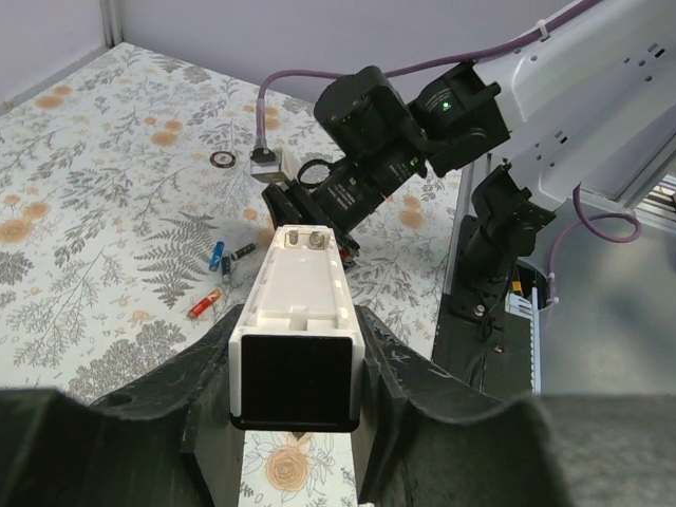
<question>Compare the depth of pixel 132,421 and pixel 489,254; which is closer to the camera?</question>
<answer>pixel 132,421</answer>
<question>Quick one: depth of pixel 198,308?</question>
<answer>19.8 in</answer>
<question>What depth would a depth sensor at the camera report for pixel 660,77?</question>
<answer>17.2 in</answer>
